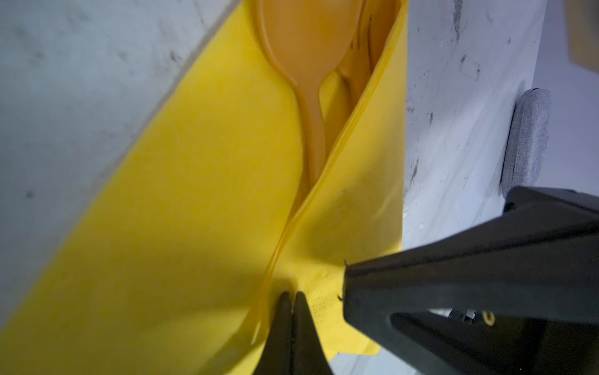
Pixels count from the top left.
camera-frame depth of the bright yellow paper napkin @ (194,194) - 6cm
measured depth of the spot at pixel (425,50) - 13cm
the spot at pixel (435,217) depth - 20cm
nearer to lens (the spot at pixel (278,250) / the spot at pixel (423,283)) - the spot at pixel (423,283)
